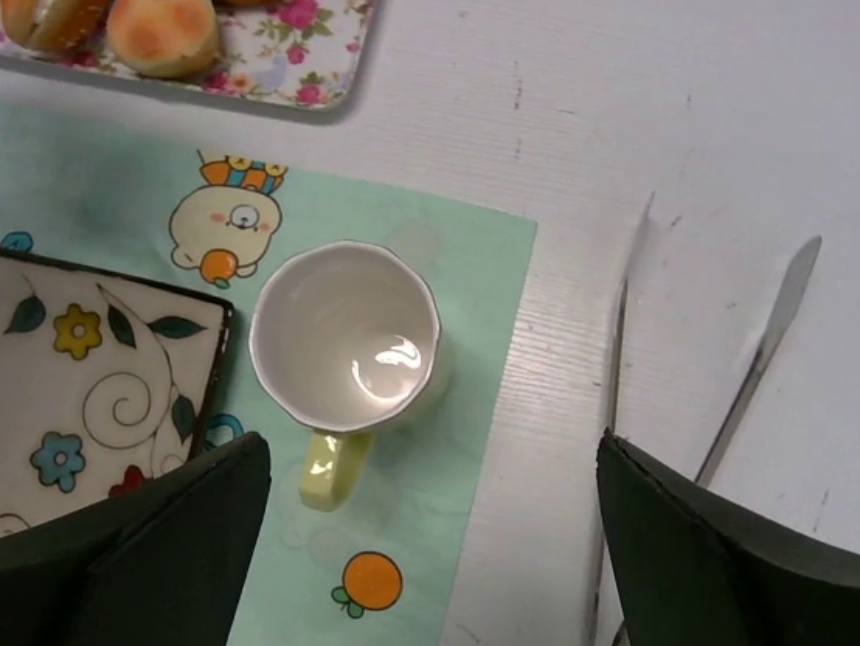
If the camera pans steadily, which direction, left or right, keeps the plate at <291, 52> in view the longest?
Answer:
Left
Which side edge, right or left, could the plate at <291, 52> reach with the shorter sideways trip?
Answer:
Left
